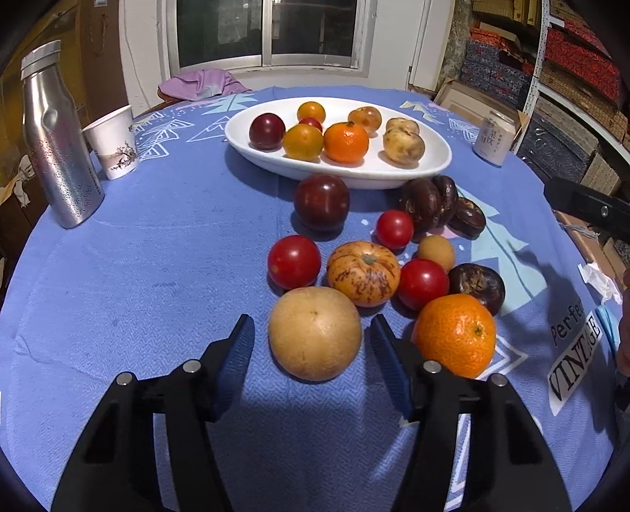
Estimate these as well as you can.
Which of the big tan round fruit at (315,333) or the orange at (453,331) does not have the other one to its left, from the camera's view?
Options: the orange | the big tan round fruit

the big tan round fruit

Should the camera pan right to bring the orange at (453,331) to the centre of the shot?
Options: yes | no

yes

